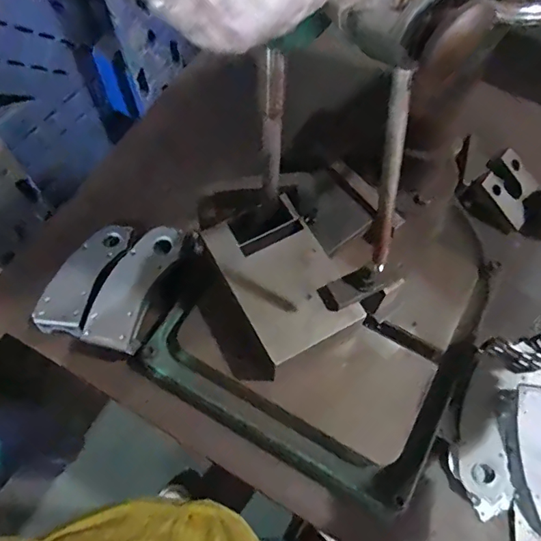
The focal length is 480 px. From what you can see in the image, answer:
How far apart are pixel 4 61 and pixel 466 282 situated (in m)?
0.84

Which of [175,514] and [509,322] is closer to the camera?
[175,514]

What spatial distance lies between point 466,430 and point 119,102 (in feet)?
3.12

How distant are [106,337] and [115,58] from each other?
680 millimetres

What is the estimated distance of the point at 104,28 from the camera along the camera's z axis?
94.1 cm

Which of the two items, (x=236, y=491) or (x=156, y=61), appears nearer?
(x=156, y=61)

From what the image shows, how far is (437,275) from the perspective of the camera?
2.058 feet

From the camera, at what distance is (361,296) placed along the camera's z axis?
515mm

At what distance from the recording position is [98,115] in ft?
3.46

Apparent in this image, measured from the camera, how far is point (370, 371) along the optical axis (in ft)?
1.89

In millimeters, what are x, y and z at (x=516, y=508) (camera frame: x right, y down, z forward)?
(295, 286, 573)

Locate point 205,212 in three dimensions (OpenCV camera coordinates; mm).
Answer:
(-76, -68, 559)

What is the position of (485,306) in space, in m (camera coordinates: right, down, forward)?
(0.290, 0.048, 0.646)

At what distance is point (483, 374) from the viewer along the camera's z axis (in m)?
0.61

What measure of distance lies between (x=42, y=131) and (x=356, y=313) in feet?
2.62

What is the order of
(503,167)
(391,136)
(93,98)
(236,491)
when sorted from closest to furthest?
(391,136) < (503,167) < (93,98) < (236,491)

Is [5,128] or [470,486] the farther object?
[5,128]

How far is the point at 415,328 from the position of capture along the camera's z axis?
59.5cm

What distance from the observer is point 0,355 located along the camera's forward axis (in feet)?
4.13

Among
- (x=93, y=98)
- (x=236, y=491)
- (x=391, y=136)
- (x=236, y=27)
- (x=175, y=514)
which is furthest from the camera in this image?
(x=236, y=491)

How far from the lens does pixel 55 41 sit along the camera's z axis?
88.4 cm

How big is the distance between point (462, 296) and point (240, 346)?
0.967 feet

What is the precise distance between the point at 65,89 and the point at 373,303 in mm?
775
